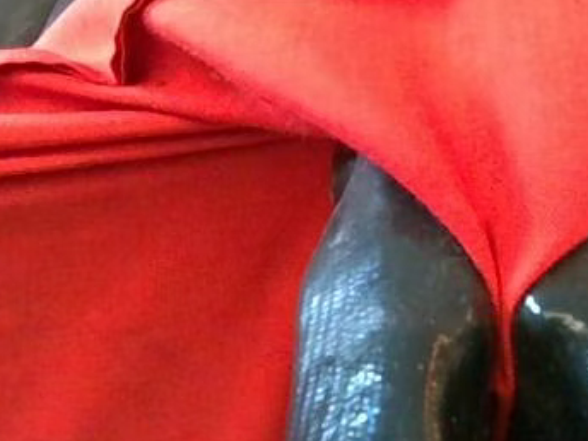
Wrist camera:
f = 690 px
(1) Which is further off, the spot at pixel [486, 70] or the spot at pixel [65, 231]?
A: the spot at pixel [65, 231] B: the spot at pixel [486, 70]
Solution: A
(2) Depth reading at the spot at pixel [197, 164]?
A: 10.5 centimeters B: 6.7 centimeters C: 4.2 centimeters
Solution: A
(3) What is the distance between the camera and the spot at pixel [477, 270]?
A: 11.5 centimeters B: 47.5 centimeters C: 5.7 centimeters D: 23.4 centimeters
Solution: C
